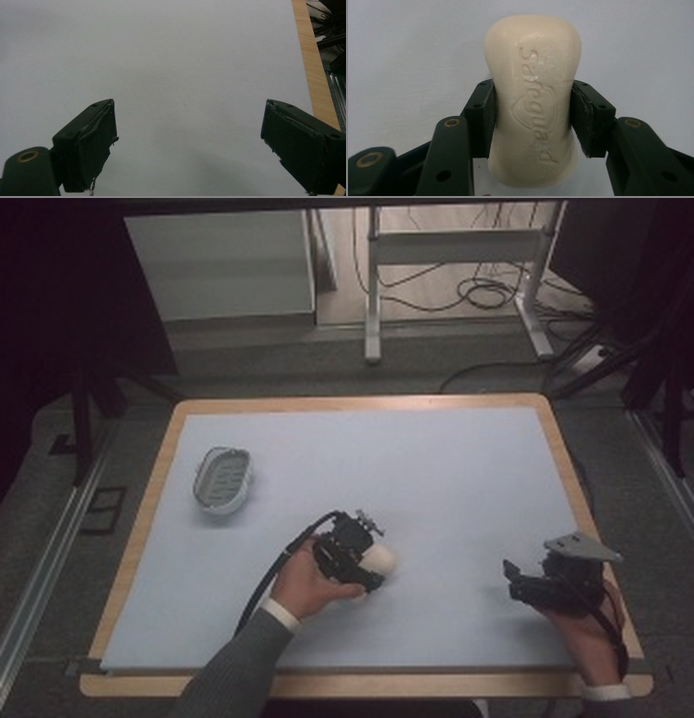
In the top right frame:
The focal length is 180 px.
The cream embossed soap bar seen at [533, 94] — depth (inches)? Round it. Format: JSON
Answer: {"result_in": 3}
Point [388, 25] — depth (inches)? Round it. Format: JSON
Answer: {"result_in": 5}
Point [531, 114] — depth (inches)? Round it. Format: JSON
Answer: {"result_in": 3}
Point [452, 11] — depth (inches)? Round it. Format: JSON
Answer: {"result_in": 5}
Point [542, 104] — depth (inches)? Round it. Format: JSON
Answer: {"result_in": 3}
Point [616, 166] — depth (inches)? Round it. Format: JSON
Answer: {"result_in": 3}
